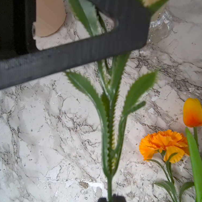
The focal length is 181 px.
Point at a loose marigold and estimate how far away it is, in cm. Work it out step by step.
Location: (163, 143)
Edges: (140, 151), (187, 143)
Span in the image = sqrt((187 - 140)^2 + (151 - 143)^2) = 48 px
True span ≈ 6.9 cm
Depth = focal length * true span / span in the image = 181 * 6.9 / 48 = 26.0 cm
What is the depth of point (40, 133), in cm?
36.0
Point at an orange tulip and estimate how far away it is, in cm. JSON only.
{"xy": [194, 113], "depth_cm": 27.2}
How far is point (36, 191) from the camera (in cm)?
32.1
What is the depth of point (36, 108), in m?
0.383
